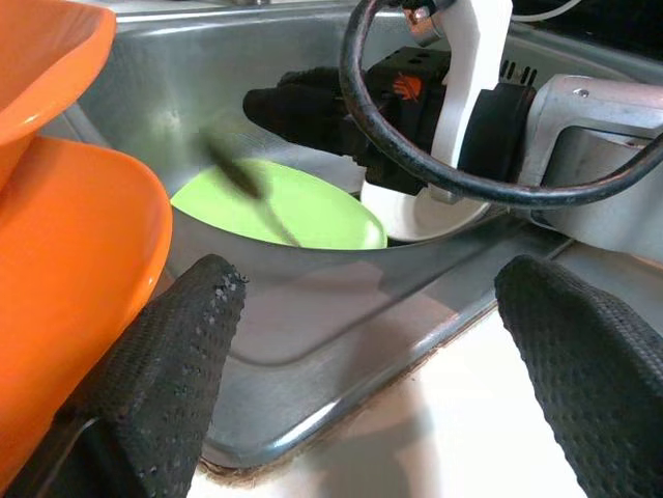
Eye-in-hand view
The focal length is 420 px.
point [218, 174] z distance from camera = 460 millimetres
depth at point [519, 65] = 486 millimetres
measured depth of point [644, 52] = 425 millimetres
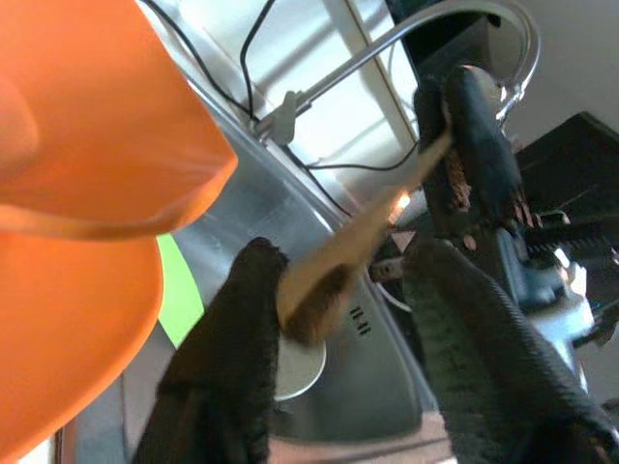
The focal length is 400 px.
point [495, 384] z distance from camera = 61 millimetres
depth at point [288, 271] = 85 millimetres
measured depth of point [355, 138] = 699 millimetres
